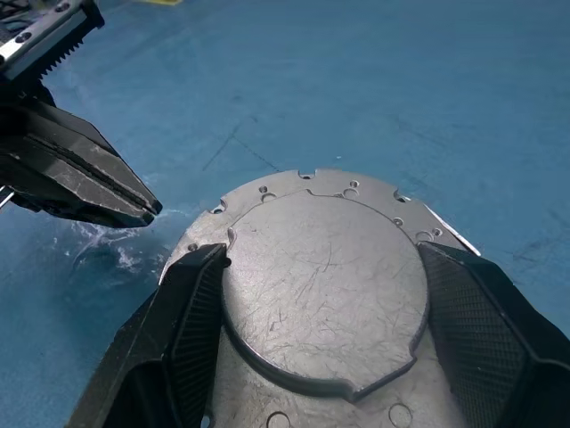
the depth at the lid near <324, 277> in cm?
9.5cm
Give me the direct distance from the lid near <324, 277> to the surface at <289, 289>. Measure in cm.
1.0cm
How do the surface at <406, 233> and the surface at <71, 333> compare, which is closer to the camera?
the surface at <406, 233>
